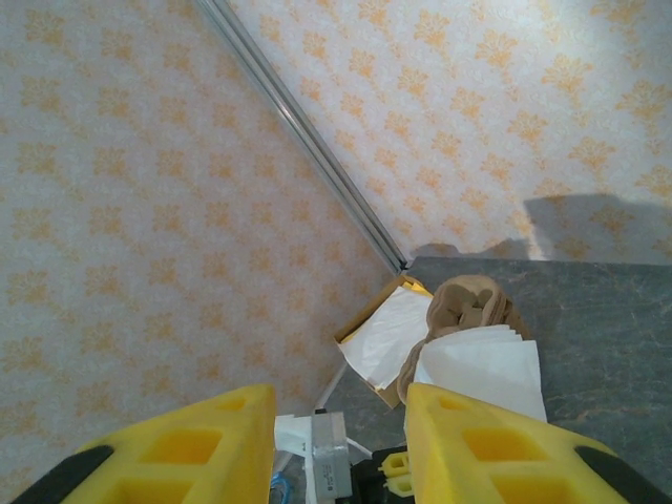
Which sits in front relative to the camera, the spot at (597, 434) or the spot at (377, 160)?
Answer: spot at (597, 434)
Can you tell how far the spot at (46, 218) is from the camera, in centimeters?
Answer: 59.8
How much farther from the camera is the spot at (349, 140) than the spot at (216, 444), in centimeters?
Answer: 76.8
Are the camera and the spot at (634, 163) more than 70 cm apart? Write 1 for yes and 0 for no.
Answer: 0
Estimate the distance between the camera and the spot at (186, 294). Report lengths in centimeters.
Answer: 73.1
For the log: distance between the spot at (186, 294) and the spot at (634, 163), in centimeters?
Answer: 72.3
